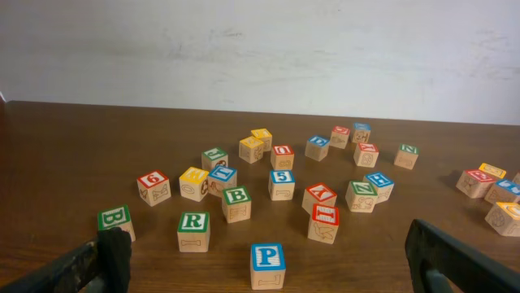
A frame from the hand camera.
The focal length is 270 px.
Estimate the distance between the fingertips and the yellow block seen at [196, 175]. (Unit: centimeters)
27.4 cm.
From where this photo was taken, how far away is the wooden block seen at [193, 223] in centimeters?
28.3 cm.
In the left-right direction, how far is the wooden block seen at [193, 223] from the fingers in centimeters?
7.1 cm left.
